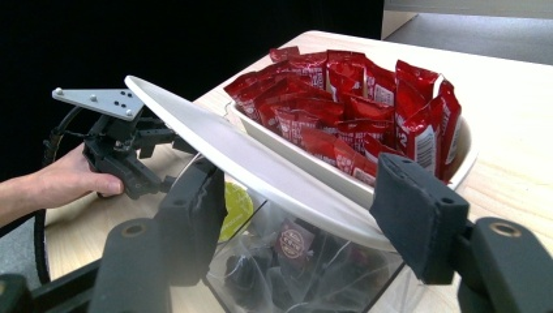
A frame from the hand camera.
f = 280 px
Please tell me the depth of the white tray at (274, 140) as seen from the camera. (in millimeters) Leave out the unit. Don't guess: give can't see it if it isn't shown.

176

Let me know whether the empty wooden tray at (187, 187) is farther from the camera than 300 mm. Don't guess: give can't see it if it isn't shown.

can't see it

